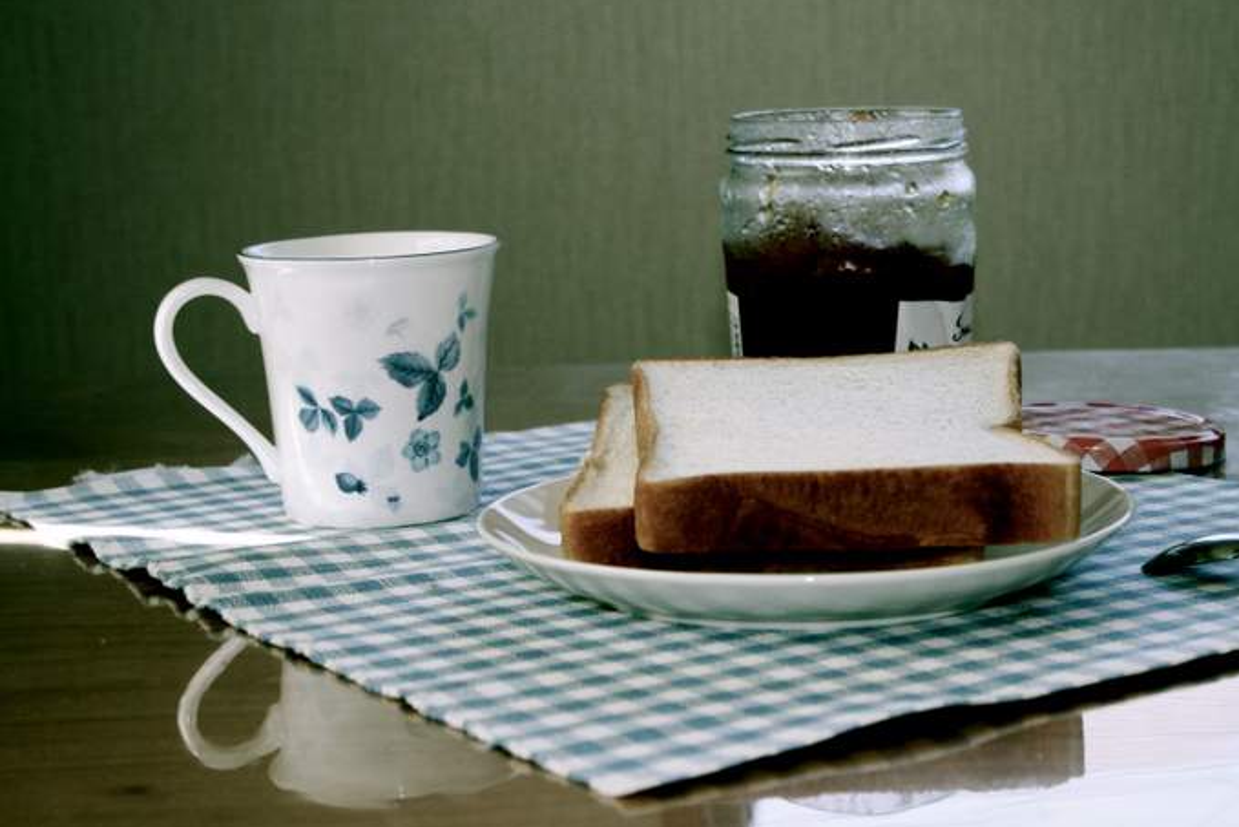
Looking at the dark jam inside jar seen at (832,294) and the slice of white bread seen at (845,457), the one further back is the dark jam inside jar.
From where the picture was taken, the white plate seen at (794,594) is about 0.677 m away.
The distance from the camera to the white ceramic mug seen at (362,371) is 0.833 m.
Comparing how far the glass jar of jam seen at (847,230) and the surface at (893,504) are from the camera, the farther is the glass jar of jam seen at (847,230).
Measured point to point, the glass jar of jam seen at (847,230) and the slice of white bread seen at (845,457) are 0.175 m apart.
